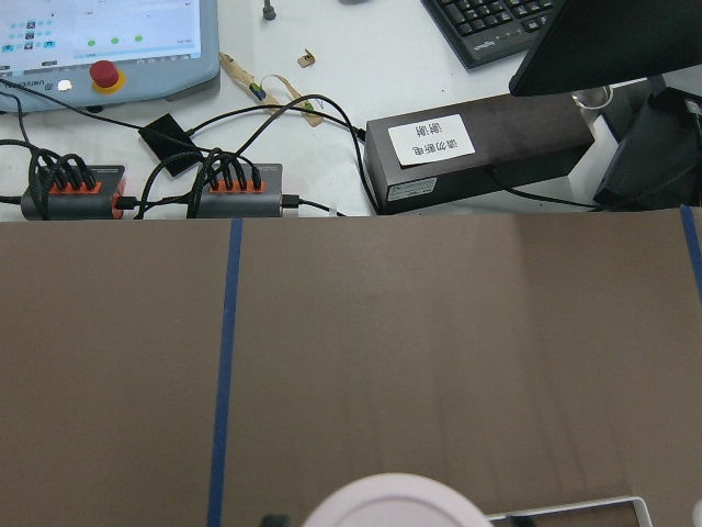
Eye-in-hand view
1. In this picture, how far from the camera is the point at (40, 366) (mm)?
about 393 millimetres
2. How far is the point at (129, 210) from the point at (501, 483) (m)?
about 0.457 metres
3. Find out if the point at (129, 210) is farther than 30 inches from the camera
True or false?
false
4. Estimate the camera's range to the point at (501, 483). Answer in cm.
about 37.2 centimetres
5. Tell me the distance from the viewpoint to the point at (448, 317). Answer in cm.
about 41.7 centimetres
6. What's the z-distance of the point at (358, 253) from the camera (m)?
about 0.435 metres
